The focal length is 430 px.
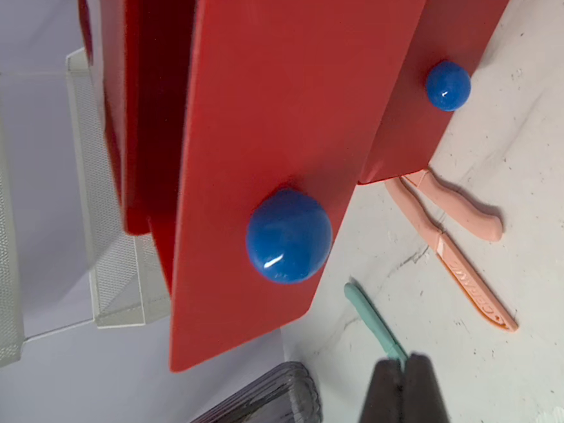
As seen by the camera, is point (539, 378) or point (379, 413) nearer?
point (379, 413)

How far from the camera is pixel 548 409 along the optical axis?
28.5cm

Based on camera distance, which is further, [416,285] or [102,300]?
[102,300]

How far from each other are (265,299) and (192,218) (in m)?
0.07

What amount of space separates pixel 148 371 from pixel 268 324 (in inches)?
21.41

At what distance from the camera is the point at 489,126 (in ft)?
0.93

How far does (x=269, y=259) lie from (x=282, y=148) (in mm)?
36

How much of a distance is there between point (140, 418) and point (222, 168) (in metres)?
0.66

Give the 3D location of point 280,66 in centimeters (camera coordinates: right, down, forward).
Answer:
(0.0, -3.9, 12.6)

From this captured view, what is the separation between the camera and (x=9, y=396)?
2.222ft

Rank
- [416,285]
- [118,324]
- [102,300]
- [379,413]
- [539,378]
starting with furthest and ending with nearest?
[102,300] → [118,324] → [416,285] → [539,378] → [379,413]

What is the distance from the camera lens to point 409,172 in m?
0.34

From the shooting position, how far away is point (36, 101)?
682 millimetres

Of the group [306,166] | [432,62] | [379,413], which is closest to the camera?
[379,413]

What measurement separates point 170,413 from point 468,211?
574 millimetres

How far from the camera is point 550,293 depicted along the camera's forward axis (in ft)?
0.87

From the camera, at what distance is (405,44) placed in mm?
135

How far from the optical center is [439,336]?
14.94 inches

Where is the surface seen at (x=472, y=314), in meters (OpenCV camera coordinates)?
(0.151, 0.078, 0.336)

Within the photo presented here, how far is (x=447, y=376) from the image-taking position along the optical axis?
1.245 ft

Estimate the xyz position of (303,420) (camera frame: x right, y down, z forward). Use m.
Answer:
(0.038, 0.260, 0.653)

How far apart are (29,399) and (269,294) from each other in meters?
0.58
